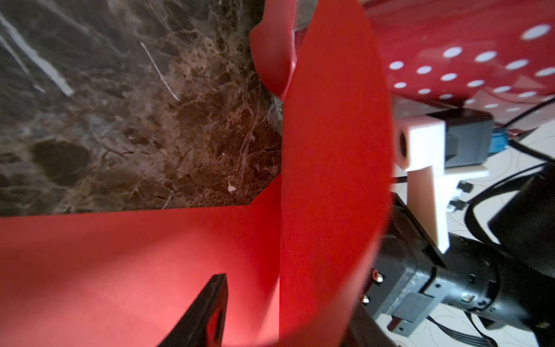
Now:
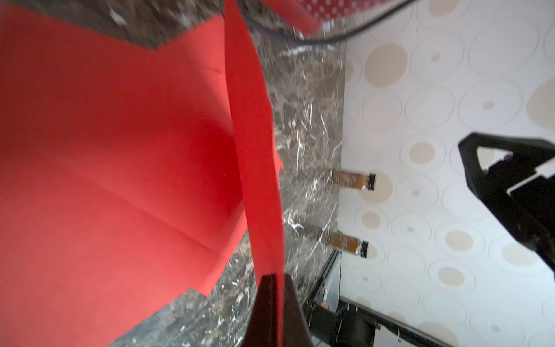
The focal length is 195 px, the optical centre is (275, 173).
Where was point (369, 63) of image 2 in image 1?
hidden
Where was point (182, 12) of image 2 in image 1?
[273, 164]
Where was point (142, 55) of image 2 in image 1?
[241, 212]
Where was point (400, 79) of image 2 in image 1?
hidden
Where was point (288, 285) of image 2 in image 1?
on the gripper
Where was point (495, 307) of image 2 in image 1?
out of view
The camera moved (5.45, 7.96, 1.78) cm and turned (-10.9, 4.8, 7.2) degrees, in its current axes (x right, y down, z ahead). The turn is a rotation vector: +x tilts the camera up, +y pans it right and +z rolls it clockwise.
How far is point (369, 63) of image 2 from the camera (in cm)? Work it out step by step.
Same point in image 1: hidden, so can't triangulate
Estimated depth ≈ 55.1 cm
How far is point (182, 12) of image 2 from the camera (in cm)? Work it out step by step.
Same point in image 1: (273, 164)
Lens distortion: small, but non-square pixels can throw off triangulation
Estimated depth ≈ 15.4 cm
